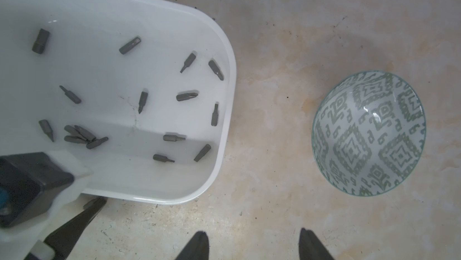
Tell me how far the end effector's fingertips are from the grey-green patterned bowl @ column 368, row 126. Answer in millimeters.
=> approx. 202 millimeters
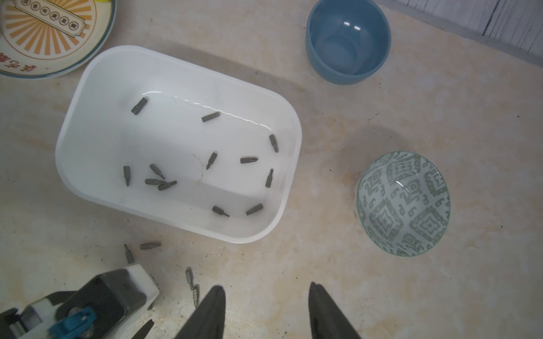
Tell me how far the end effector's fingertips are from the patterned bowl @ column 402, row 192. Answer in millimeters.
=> approx. 265 millimeters
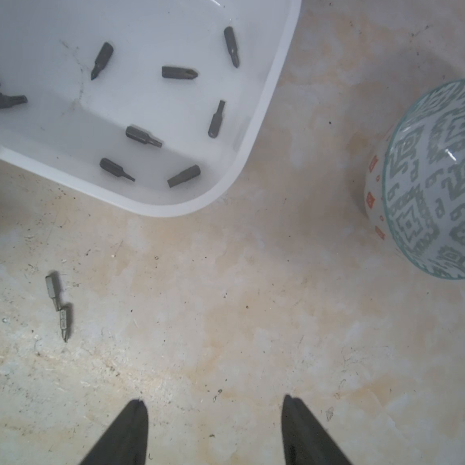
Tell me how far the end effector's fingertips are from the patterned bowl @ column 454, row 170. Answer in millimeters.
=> approx. 249 millimeters
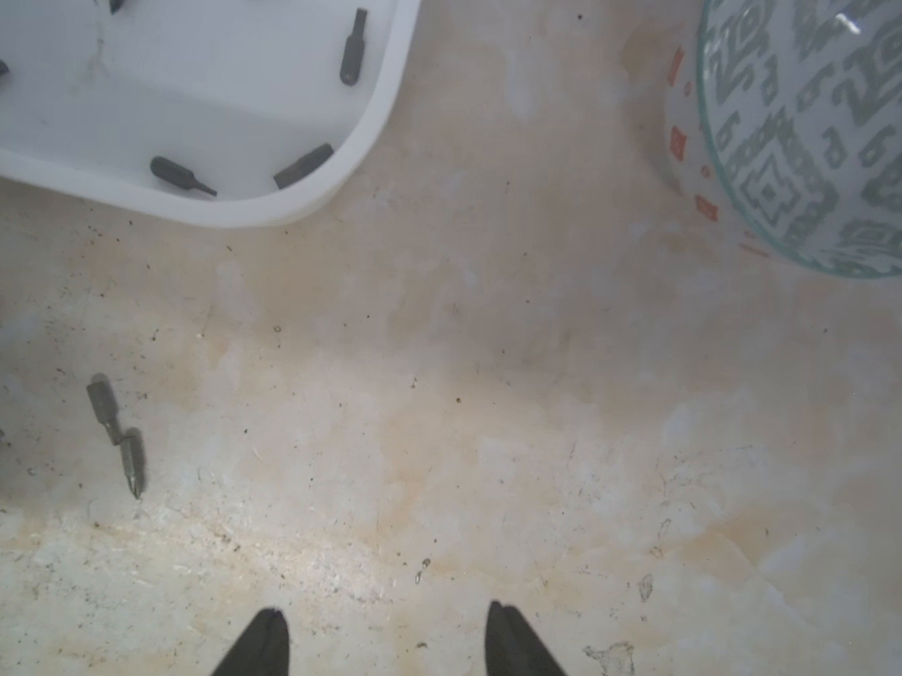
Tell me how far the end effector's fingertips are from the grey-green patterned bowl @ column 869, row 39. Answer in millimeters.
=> approx. 250 millimeters
